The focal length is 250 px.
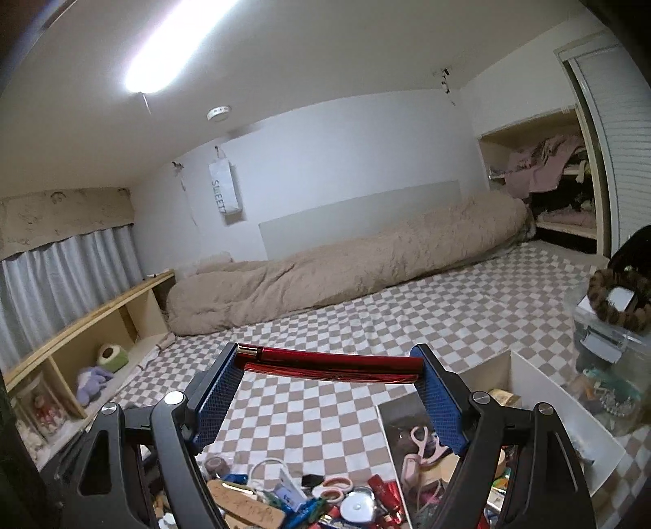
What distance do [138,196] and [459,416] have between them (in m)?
1.790

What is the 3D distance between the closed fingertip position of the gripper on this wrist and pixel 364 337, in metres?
0.646

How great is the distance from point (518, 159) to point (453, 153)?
39.4 cm

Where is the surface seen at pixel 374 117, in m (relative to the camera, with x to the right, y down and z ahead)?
(0.246, -0.875, 1.132)

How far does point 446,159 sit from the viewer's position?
119.6cm

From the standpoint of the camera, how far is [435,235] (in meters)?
1.004

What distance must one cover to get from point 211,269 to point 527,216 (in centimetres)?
156.8

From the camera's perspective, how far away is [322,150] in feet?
3.887

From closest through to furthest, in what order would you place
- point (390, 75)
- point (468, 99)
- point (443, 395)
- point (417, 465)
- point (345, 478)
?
1. point (443, 395)
2. point (417, 465)
3. point (345, 478)
4. point (390, 75)
5. point (468, 99)

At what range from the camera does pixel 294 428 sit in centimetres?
46.9

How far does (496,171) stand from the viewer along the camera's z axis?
114.2 cm

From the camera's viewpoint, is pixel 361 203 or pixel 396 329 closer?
pixel 396 329

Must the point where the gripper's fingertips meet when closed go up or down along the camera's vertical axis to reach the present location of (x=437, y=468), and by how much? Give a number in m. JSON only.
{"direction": "down", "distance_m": 0.220}

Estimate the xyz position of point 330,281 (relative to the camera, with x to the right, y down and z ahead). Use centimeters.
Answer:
(1.0, 0.6, 105.7)

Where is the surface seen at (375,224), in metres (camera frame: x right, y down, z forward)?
(0.249, -0.291, 1.284)

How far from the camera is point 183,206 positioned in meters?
1.241

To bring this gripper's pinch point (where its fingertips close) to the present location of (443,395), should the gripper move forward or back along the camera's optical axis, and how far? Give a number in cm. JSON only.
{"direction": "back", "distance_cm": 5.7}

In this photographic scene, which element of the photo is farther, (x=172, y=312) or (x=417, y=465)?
(x=172, y=312)

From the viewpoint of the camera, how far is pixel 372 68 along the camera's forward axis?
2.653 ft

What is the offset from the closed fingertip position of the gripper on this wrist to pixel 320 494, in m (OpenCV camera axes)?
(-0.013, 0.294, 0.155)

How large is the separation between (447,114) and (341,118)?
0.643 meters

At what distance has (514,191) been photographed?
0.988 metres

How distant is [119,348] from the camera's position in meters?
0.782

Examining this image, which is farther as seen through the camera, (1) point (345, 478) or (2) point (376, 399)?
(2) point (376, 399)

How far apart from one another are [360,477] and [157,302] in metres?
1.274

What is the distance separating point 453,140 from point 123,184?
2011mm

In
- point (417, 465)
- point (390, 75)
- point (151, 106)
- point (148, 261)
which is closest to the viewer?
point (417, 465)
